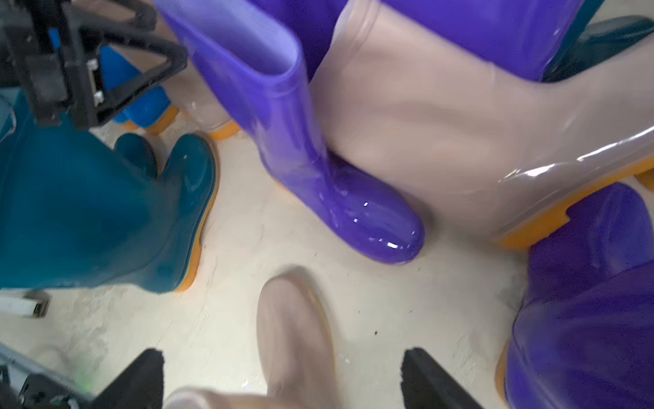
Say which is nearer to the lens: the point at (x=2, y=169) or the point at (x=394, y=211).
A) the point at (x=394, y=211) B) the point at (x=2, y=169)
B)
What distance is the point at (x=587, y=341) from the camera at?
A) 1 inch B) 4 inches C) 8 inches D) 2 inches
C)
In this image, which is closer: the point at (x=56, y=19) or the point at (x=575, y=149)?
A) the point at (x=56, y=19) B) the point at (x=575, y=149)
A)
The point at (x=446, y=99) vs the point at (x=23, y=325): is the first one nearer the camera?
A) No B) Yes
B)
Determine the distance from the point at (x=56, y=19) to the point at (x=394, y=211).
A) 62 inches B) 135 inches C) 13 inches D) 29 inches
C)
